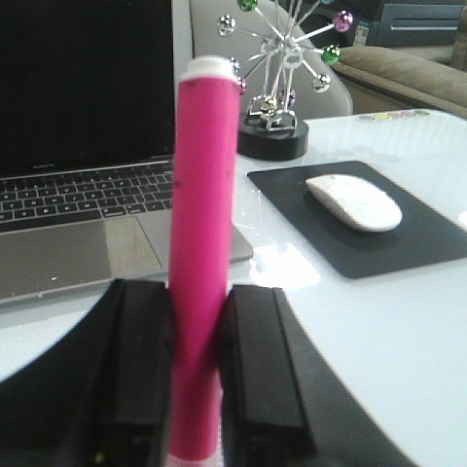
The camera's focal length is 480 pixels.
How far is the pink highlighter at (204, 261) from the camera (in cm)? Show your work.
Actual size ≈ 1.3 cm
Opposite edges: (170, 259), (228, 263)
Size in pixels = √((228 − 170)² + (263 − 259)²) = 58 px
Distance = focal length × actual size / size in pixels = 480 × 1.3 / 58 = 10.8 cm
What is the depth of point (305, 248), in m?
0.439
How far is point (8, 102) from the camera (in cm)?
48.6
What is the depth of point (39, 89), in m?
0.492
